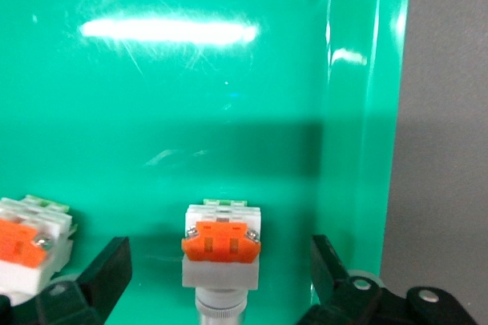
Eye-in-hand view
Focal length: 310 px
How far should the hand move laterally to line up with the green tray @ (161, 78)?
Should be 3.1 cm left.
Along the gripper's own up/down axis, how far is the green tray from the gripper's pointing line?
Just 9.4 cm up.
